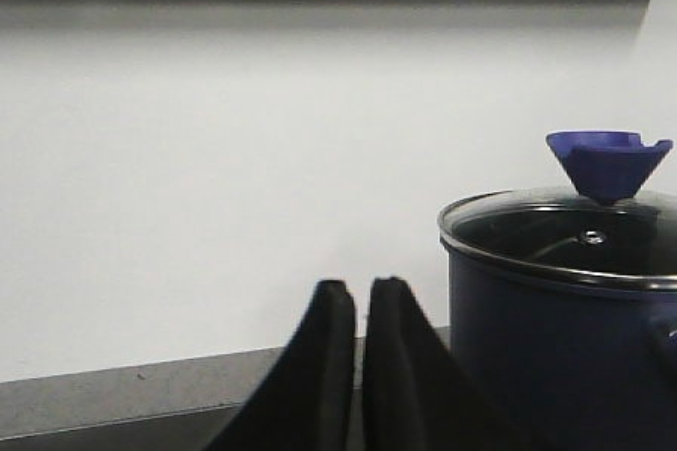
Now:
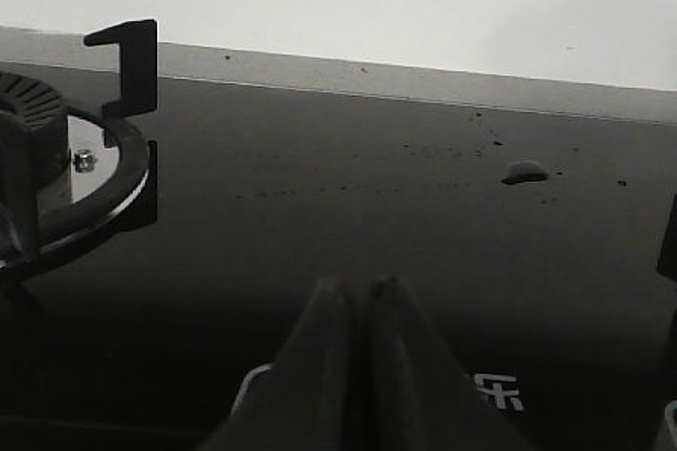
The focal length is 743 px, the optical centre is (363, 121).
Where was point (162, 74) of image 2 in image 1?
out of view
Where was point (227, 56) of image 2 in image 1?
out of view
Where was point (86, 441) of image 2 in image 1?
out of view
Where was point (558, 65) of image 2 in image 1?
hidden
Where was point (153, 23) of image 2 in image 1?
out of view
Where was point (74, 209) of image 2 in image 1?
out of view
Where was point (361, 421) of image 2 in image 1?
on the gripper
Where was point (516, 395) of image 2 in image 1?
out of view
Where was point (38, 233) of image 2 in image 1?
out of view
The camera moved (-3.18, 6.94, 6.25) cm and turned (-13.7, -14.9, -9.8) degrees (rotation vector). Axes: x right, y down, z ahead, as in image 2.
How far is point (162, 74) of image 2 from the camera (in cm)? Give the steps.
In image 1: out of view, so can't triangulate
Estimated depth ≈ 50.4 cm
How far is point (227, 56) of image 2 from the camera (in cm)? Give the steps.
In image 1: out of view, so can't triangulate
Estimated depth ≈ 55.4 cm
